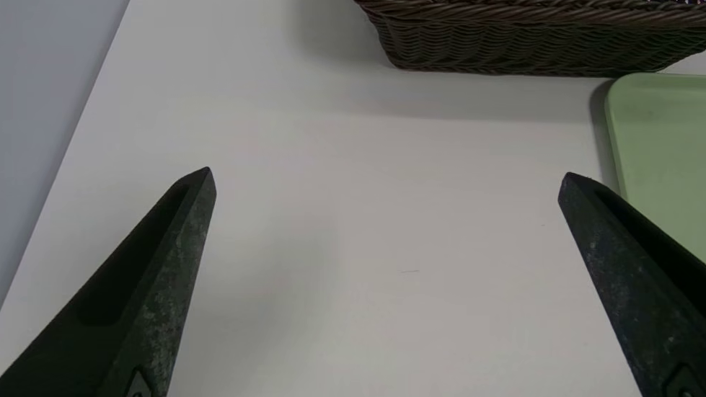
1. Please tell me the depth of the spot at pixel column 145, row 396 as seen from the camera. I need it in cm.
7.8
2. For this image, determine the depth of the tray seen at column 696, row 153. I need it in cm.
35.1
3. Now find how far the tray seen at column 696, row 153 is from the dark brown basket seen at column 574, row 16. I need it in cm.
15.8
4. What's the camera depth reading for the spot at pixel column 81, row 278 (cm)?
32.4
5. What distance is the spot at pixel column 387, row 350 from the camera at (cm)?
29.5
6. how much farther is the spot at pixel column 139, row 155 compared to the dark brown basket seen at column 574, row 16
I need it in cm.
8.0
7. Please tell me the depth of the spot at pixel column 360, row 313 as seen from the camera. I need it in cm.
30.6
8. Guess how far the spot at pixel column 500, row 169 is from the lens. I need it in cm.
35.3
